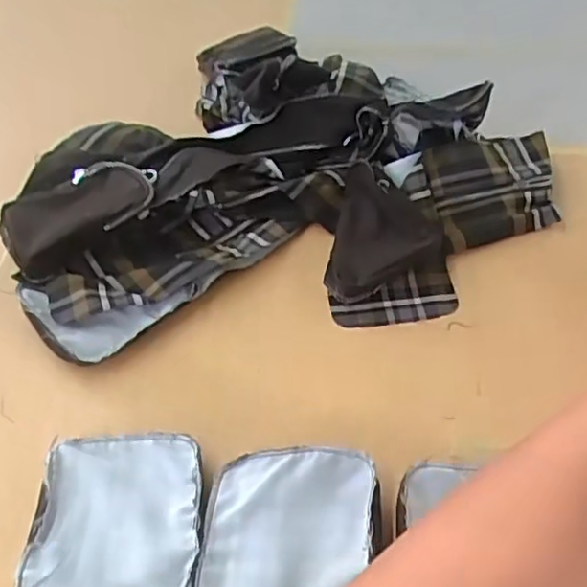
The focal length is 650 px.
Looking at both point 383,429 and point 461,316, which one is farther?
point 461,316

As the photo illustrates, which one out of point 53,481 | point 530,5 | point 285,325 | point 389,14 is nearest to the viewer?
point 53,481

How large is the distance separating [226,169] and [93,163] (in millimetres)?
133

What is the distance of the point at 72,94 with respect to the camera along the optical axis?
1129 millimetres

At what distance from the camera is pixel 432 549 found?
289 millimetres

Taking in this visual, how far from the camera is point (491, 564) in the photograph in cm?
27.3

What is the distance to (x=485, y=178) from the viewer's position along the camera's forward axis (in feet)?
2.125

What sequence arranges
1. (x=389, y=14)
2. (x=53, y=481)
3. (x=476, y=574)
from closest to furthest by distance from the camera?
(x=476, y=574) → (x=53, y=481) → (x=389, y=14)

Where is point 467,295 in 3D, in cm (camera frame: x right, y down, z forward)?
(16.0, 0.2, 59.2)

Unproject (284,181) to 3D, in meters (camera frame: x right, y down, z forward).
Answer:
(-0.009, -0.111, 0.640)

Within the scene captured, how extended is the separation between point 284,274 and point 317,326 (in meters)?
0.063

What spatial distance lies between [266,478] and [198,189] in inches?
11.04

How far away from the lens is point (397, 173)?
643mm

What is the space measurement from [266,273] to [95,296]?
15.2 centimetres

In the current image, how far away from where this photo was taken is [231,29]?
3.362 feet

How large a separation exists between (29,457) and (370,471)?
0.836 ft

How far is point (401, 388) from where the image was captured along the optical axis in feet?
1.721

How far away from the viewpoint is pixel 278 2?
1.010 m

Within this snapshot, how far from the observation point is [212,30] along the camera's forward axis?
3.319 feet

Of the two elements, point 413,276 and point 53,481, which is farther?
point 413,276

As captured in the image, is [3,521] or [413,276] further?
[413,276]

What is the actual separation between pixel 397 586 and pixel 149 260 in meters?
0.399

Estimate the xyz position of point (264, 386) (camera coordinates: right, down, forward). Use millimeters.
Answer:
(-23, 75, 523)
